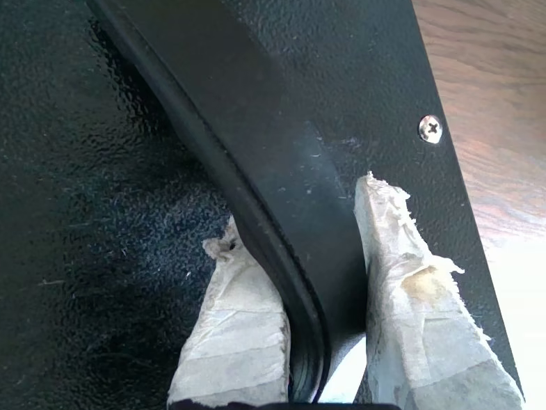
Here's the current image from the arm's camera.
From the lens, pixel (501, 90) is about 52 cm away.
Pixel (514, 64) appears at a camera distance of 52 cm.
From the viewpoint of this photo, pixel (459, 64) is 50 cm away.
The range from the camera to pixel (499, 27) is 51 cm.
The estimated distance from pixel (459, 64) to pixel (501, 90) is 6 cm.
